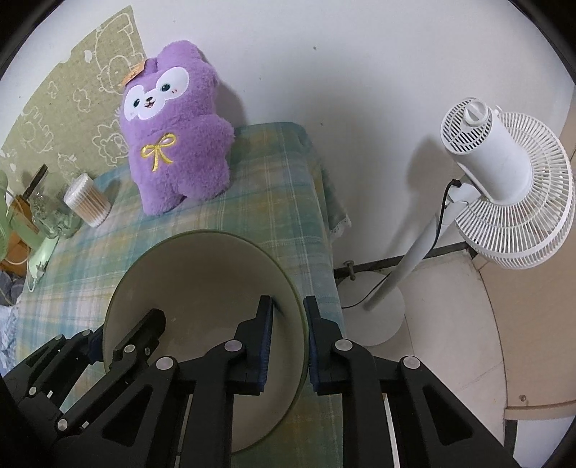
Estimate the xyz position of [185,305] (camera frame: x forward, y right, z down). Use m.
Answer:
(0.146, -0.074, 0.042)

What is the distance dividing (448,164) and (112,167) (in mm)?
742

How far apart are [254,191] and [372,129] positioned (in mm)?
265

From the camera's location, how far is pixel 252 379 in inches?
2.56

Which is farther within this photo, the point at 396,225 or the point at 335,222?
the point at 396,225

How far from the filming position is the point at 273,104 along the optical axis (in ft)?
0.947

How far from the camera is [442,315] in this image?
0.757m

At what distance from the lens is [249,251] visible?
0.120m

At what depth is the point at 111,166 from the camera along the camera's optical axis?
12.35 inches

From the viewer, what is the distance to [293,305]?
0.100m

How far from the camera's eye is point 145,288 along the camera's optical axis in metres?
0.126

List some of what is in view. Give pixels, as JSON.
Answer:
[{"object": "white standing fan", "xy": [500, 187]}]

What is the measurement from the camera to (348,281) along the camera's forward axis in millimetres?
863

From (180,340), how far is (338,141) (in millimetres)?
379

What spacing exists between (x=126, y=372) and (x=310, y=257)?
0.507 ft

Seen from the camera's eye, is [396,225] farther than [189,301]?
Yes

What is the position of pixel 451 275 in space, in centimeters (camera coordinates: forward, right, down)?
(82.9, 77.7, 13.5)

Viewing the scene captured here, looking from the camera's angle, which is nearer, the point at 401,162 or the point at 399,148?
the point at 399,148
